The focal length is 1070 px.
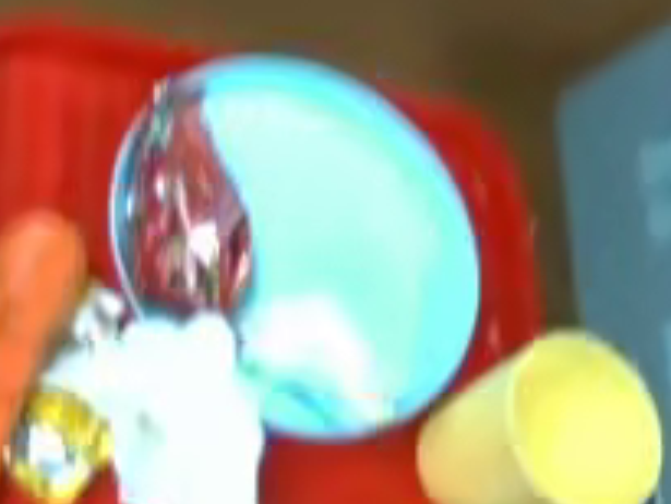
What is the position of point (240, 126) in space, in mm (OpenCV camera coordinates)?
(-46, -58, 498)

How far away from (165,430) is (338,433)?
0.282ft

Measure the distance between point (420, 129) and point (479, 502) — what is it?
19.9 cm

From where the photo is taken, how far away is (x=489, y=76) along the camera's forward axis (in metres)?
0.61

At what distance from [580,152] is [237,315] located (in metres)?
0.24

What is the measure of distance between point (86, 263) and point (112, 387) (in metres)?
0.07

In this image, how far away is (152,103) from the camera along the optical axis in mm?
465

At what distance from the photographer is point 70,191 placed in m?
0.46

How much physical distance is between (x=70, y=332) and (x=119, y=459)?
5.7 centimetres

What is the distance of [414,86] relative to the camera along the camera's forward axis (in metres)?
0.58

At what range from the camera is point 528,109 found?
61.6cm

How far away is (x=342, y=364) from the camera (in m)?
0.45

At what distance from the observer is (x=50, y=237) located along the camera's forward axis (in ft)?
1.34

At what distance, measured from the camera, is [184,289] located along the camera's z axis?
0.45m

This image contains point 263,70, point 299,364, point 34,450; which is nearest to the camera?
point 34,450

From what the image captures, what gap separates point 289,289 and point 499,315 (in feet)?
0.37

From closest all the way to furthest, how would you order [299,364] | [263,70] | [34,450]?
[34,450] < [299,364] < [263,70]

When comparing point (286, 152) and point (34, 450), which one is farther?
point (286, 152)

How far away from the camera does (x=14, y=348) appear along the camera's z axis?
1.288 ft

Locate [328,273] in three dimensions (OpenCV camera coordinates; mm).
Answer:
(-5, 10, 507)

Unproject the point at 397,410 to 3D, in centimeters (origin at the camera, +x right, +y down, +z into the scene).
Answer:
(2.5, 7.0, 47.7)

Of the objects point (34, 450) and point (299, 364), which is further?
point (299, 364)
